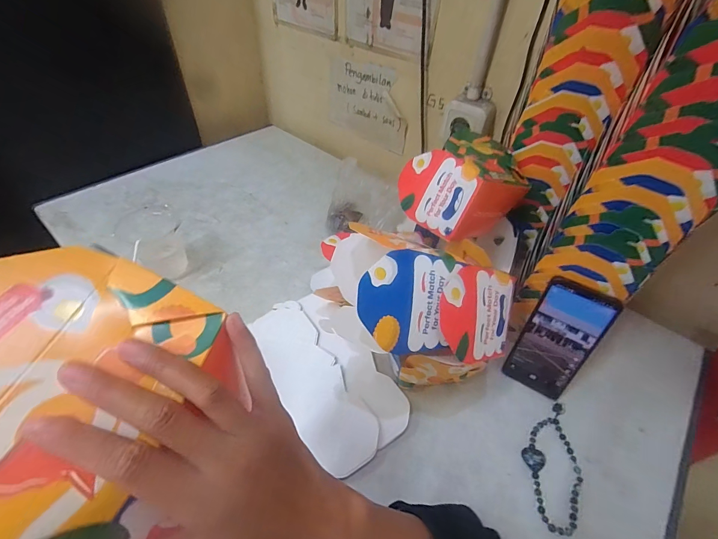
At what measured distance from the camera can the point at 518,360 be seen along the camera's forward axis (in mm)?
488

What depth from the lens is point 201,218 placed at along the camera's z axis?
0.70 metres

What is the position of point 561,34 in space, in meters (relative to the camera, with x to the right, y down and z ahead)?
(0.220, -0.255, 0.378)

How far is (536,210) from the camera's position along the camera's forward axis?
19.66 inches

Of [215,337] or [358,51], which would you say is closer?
[215,337]

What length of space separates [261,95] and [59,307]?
3.426 ft

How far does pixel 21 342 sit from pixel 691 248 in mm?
814

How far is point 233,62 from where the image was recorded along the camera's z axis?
3.142 feet

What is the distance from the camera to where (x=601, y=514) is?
0.38 meters

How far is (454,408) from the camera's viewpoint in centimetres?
46.6

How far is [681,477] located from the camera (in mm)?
420

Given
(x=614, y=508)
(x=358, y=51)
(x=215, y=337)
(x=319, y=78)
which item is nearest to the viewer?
(x=215, y=337)

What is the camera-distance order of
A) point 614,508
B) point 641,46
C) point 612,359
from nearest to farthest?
point 641,46 < point 614,508 < point 612,359

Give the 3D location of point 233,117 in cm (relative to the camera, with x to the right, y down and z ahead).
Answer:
(-37.2, -45.0, 103.0)

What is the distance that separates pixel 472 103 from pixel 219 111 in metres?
0.72

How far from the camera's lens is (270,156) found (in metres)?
0.90

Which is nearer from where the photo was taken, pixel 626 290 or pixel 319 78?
pixel 626 290

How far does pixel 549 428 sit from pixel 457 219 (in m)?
0.29

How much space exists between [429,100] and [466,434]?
613 mm

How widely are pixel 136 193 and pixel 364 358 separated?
24.23 inches

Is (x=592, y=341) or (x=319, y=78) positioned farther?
(x=319, y=78)

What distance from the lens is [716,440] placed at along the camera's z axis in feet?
1.80

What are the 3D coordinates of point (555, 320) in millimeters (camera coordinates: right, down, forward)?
(245, 63, 434)
